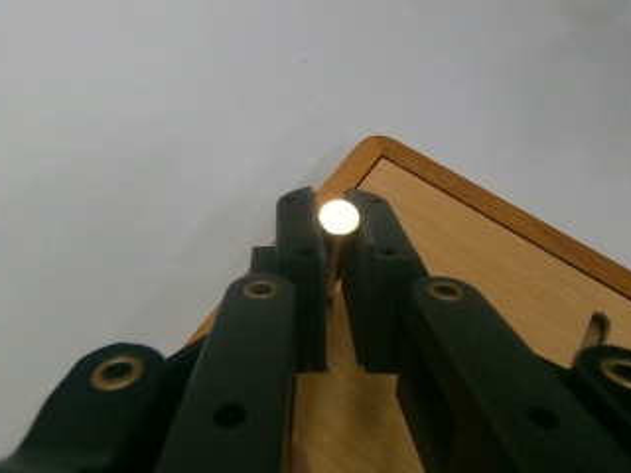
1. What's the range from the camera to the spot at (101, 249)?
Approx. 13.5 cm
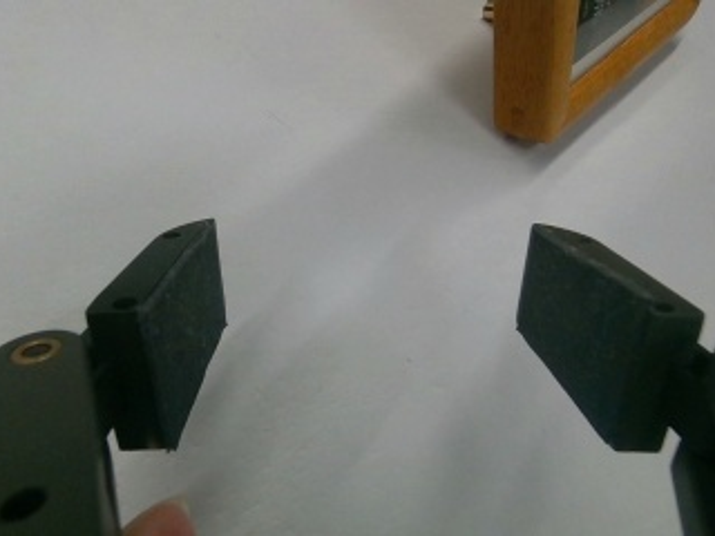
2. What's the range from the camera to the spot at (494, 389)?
Approx. 12.7 cm
